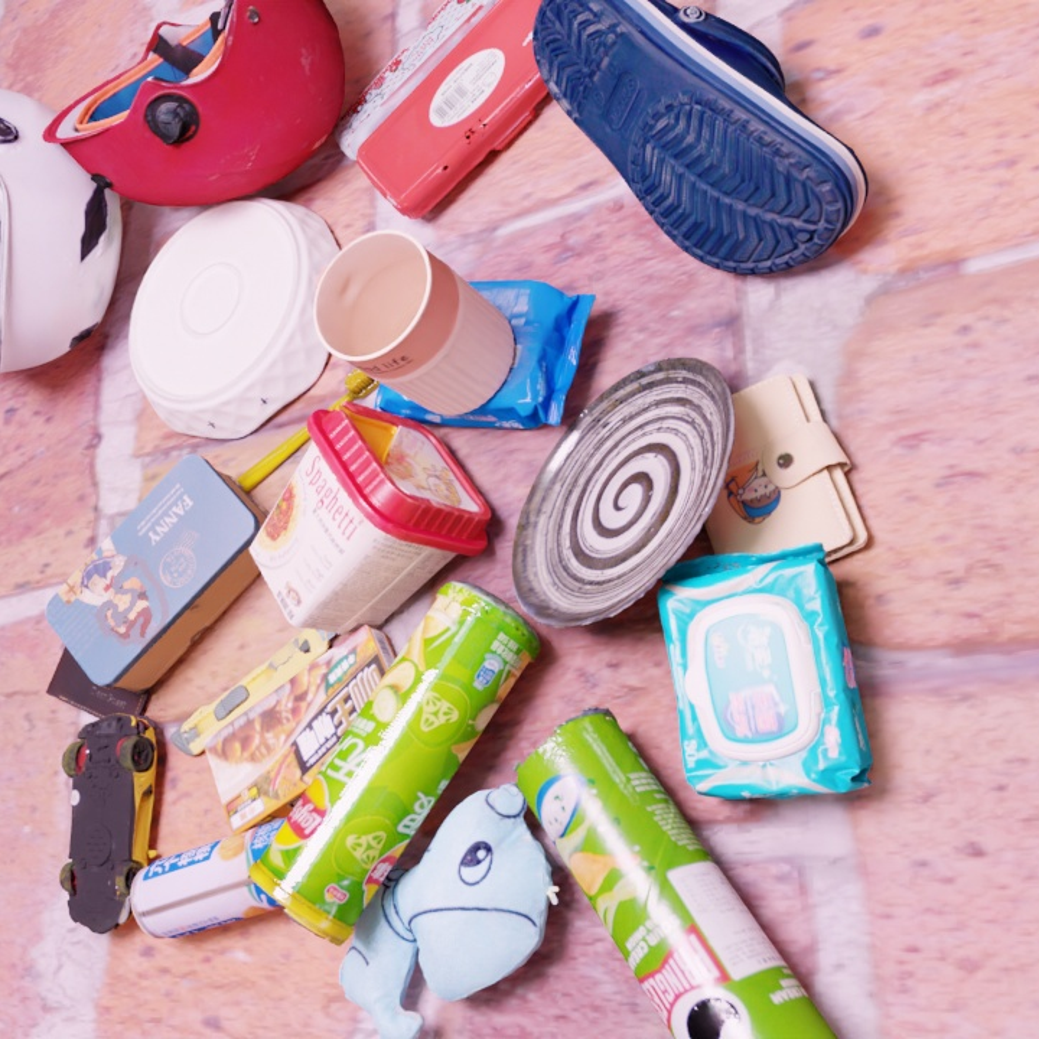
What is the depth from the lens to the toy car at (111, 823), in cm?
95.0
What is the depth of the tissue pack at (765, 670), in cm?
70.1
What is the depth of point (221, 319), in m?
1.018
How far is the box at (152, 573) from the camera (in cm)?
96.0
